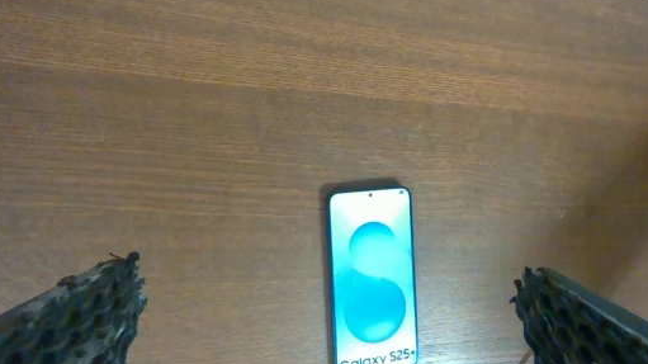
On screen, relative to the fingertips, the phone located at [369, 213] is higher.
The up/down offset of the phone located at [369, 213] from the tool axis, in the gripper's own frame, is 13.7 cm down.
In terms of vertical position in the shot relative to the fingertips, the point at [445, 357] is further down.
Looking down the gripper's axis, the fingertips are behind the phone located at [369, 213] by 21.6 cm.
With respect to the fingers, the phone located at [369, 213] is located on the right.
